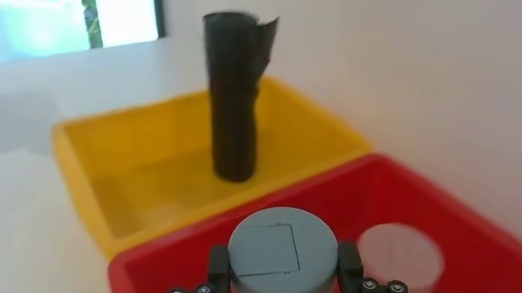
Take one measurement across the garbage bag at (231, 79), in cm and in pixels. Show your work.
True size ≈ 16.4 cm
Opposite edges: (216, 175), (242, 12)
Size in pixels = √((242 − 216)² + (175 − 12)²) = 165 px
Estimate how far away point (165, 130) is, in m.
0.416
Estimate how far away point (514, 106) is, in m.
0.316
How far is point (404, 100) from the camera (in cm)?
40.1
